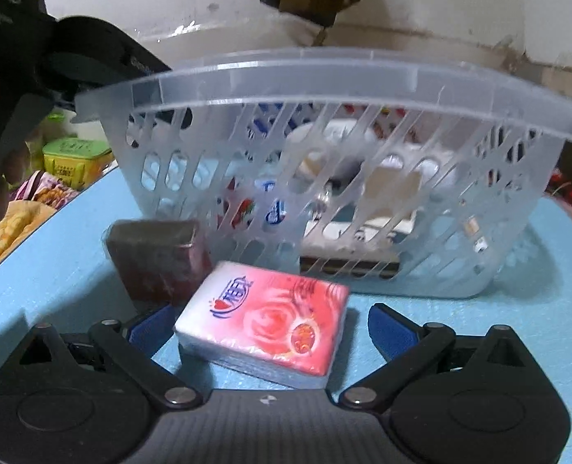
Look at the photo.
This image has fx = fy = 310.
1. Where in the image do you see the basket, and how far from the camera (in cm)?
(317, 77), 9.9 centimeters
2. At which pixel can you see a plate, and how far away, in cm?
I don't see a plate.
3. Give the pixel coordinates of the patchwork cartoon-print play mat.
I don't see any patchwork cartoon-print play mat in this image.
